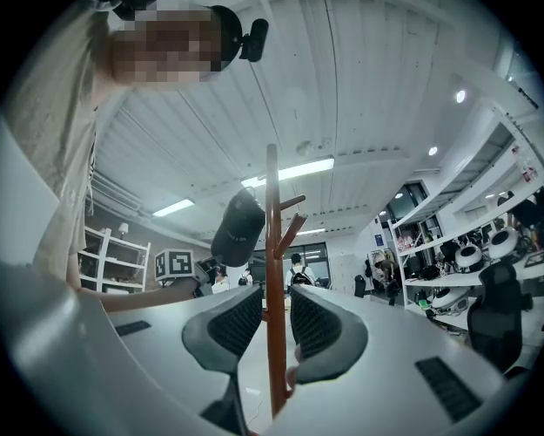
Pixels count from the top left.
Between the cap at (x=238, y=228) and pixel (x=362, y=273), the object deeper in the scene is pixel (x=362, y=273).
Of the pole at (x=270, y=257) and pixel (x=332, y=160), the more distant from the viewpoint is pixel (x=332, y=160).
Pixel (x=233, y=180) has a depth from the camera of 2.16 metres.
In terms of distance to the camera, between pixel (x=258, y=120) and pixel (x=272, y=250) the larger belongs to pixel (x=258, y=120).
